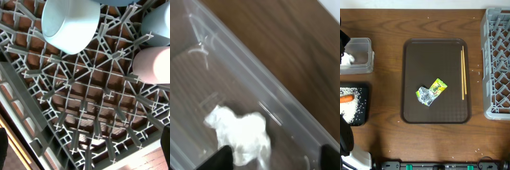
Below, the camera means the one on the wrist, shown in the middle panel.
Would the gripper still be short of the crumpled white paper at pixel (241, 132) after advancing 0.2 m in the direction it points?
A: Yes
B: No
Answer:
B: No
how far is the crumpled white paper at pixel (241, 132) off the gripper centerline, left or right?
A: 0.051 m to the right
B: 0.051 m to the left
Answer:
B: 0.051 m to the left
